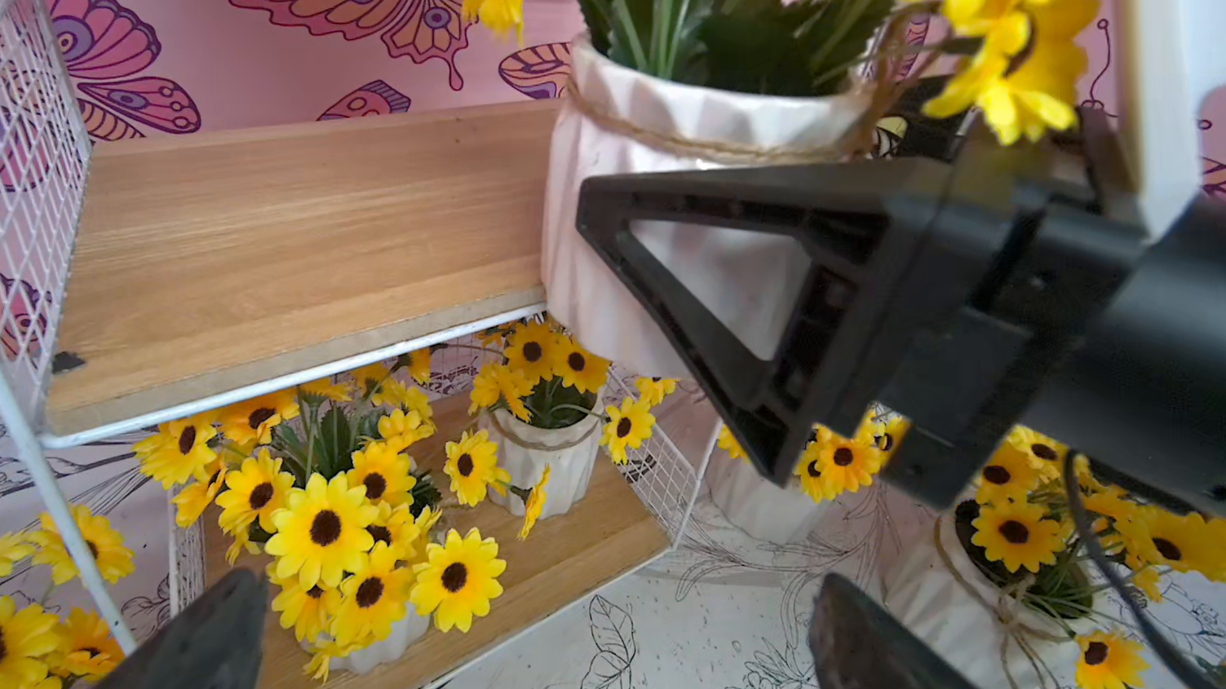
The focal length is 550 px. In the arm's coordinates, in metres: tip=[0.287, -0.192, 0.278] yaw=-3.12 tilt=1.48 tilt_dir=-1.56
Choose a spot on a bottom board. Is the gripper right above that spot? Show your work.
Bottom board: at (569, 558)
Spot straight below the gripper: below the picture
Gap right in the picture ≈ 0.048 m
Gap up in the picture ≈ 0.174 m
Picture right, in the arm's axes = (cos(yaw), sin(yaw)) = (cos(-3.12), sin(-3.12)) = (-1.000, -0.022)
Picture up, in the arm's axes = (-sin(yaw), cos(yaw)) = (0.022, -1.000)
Move = gap right × picture right + gap up × picture up = 0.048 × (-1.000, -0.022) + 0.174 × (0.022, -1.000) = (-0.044, -0.175) m
Target = tip + move = (0.287, -0.192) + (-0.044, -0.175) = (0.243, -0.367) m
Length of the move = √((-0.044)² + (-0.175)²) = 0.180 m
Lined up (within 0.02 m)? 0.180 ≥ 0.02, so no
